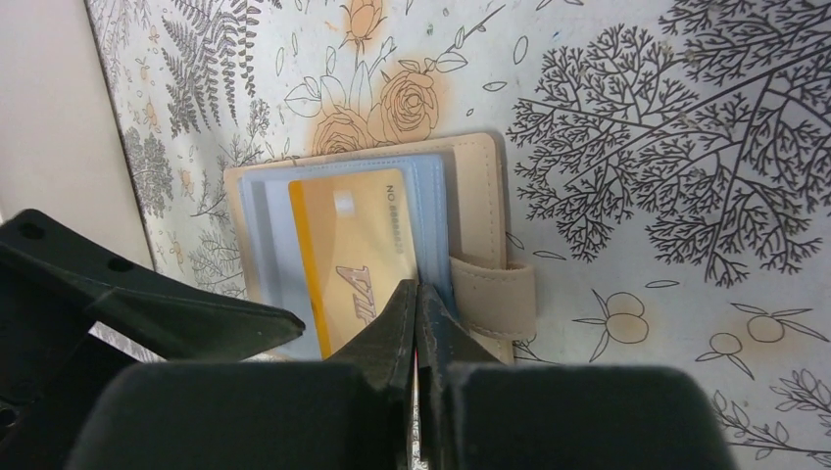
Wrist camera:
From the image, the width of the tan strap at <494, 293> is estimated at 2.6 cm.
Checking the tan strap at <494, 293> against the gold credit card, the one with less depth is the tan strap.
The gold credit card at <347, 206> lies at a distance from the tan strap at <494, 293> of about 6.4 cm.
